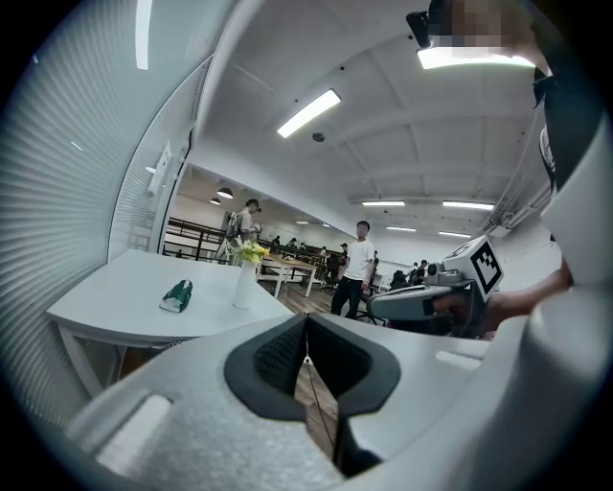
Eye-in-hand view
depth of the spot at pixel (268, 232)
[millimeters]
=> 5225 mm
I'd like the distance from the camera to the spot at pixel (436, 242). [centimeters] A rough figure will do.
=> 473 cm
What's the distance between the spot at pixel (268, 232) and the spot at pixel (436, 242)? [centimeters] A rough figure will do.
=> 677 cm
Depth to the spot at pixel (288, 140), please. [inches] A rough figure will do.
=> 129 in
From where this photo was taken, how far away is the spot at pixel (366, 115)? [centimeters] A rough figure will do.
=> 211 cm
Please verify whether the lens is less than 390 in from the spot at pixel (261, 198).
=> Yes
